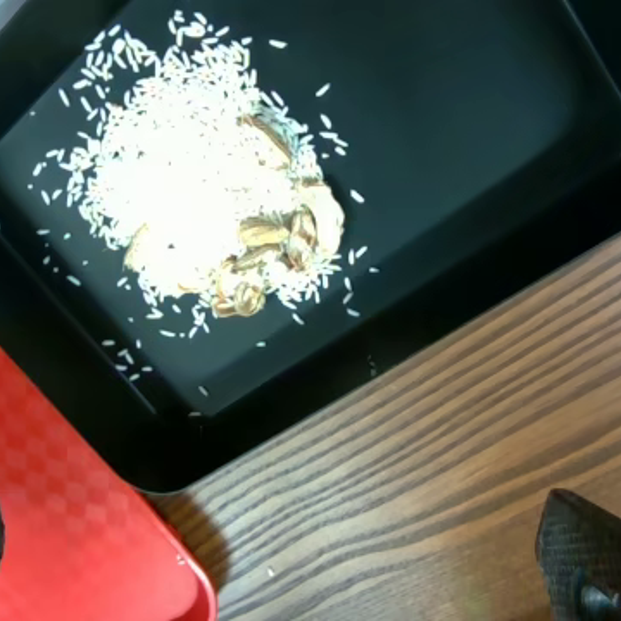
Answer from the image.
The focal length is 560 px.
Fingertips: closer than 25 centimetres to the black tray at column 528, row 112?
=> yes
